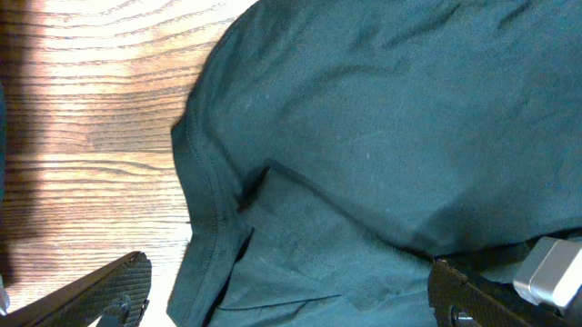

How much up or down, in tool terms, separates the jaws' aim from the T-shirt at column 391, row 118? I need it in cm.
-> up by 0.5cm
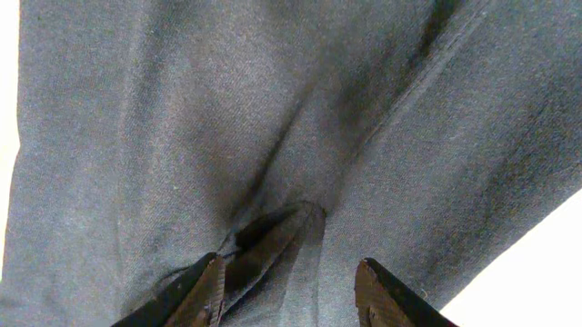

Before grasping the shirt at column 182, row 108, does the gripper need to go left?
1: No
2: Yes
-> 2
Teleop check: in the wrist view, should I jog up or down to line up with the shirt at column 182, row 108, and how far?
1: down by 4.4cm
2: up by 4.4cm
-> 2
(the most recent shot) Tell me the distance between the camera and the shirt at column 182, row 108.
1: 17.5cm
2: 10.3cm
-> 2
